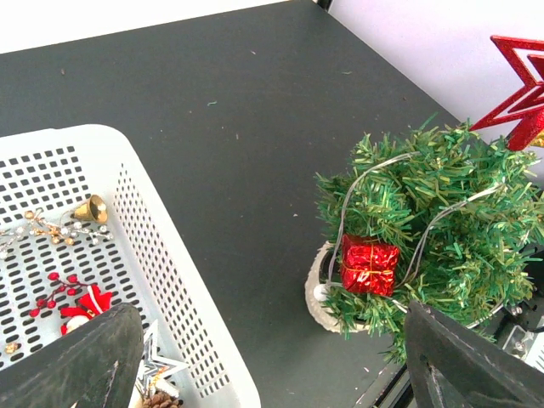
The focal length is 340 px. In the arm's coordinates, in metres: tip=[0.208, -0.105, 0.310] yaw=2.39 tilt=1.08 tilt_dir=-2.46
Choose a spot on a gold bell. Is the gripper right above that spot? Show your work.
Gold bell: pixel (92, 208)
Spot straight below the gripper: (202, 401)
Offset right in the picture ≈ -0.155 m
Offset up in the picture ≈ 0.192 m
Picture right, in the arm's axes = (cos(yaw), sin(yaw)) = (cos(2.39), sin(2.39)) = (-0.731, 0.683)
Picture up, in the arm's axes = (-sin(yaw), cos(yaw)) = (-0.683, -0.731)
Move = offset right * picture right + offset up * picture up = -0.155 * (-0.731, 0.683) + 0.192 * (-0.683, -0.731) = (-0.018, -0.246) m
Target = tip + move = (0.208, -0.105) + (-0.018, -0.246) = (0.190, -0.351) m
Distance to move = sqrt((-0.018)^2 + (-0.246)^2) = 0.247 m
Lined up (within 0.02 m)? 0.247 >= 0.02, so no
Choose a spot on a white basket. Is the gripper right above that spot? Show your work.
White basket: pixel (170, 280)
Spot straight below the gripper: (202, 401)
Offset right in the picture ≈ -0.046 m
Offset up in the picture ≈ 0.098 m
Picture right, in the arm's axes = (cos(yaw), sin(yaw)) = (cos(2.39), sin(2.39)) = (-0.731, 0.683)
Picture up, in the arm's axes = (-sin(yaw), cos(yaw)) = (-0.683, -0.731)
Move = offset right * picture right + offset up * picture up = -0.046 * (-0.731, 0.683) + 0.098 * (-0.683, -0.731) = (-0.033, -0.103) m
Target = tip + move = (0.208, -0.105) + (-0.033, -0.103) = (0.175, -0.208) m
Distance to move = sqrt((-0.033)^2 + (-0.103)^2) = 0.108 m
Lined up (within 0.02 m)? 0.108 >= 0.02, so no
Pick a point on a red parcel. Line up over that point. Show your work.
Red parcel: pixel (369, 265)
Spot straight below the gripper: (202, 401)
Offset right in the picture ≈ 0.089 m
Offset up in the picture ≈ 0.071 m
Picture right, in the arm's axes = (cos(yaw), sin(yaw)) = (cos(2.39), sin(2.39)) = (-0.731, 0.683)
Picture up, in the arm's axes = (-sin(yaw), cos(yaw)) = (-0.683, -0.731)
Move = offset right * picture right + offset up * picture up = 0.089 * (-0.731, 0.683) + 0.071 * (-0.683, -0.731) = (-0.114, 0.009) m
Target = tip + move = (0.208, -0.105) + (-0.114, 0.009) = (0.094, -0.096) m
Distance to move = sqrt((-0.114)^2 + 0.009^2) = 0.114 m
Already lined up (within 0.02 m)? 0.114 >= 0.02, so no
